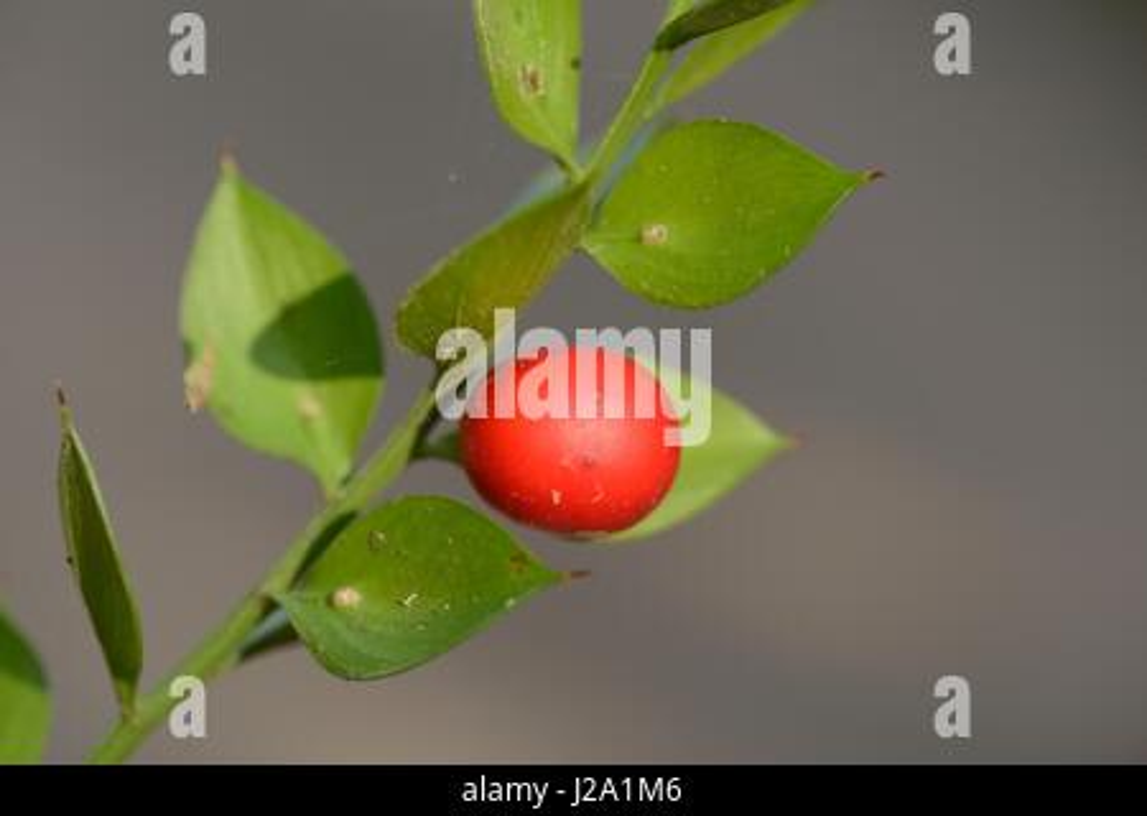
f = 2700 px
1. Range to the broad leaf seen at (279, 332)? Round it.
That's 0.16 metres.
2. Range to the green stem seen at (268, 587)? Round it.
That's 0.15 metres.
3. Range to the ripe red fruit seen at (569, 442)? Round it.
That's 0.14 metres.
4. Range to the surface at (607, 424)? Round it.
That's 0.14 metres.
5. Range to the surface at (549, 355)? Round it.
That's 0.14 metres.
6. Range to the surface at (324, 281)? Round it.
That's 0.16 metres.
